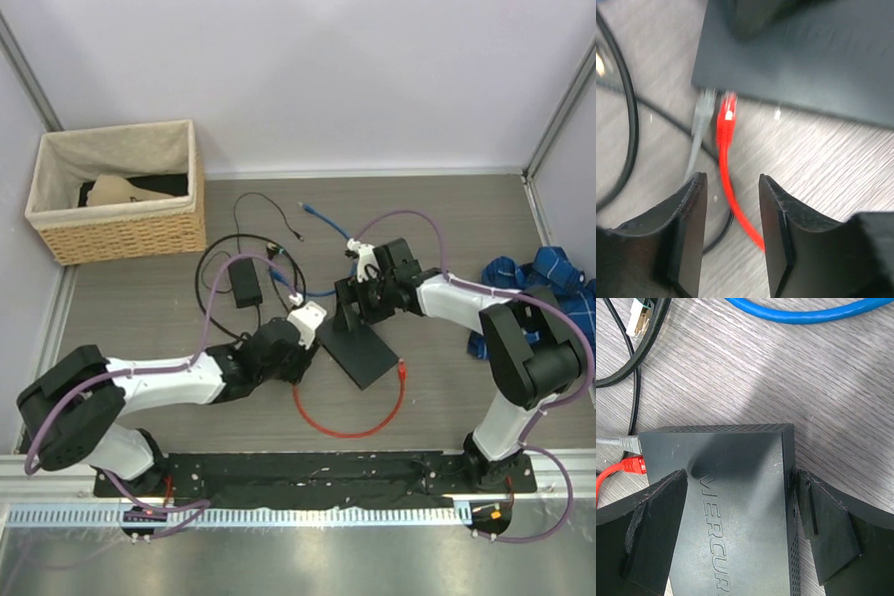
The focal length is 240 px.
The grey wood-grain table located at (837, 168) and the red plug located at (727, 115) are 9.5 cm apart.
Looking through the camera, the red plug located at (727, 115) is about 17.0 cm away.
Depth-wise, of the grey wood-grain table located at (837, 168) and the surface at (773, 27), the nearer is the surface at (773, 27).
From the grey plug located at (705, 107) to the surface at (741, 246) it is 10.9 cm.
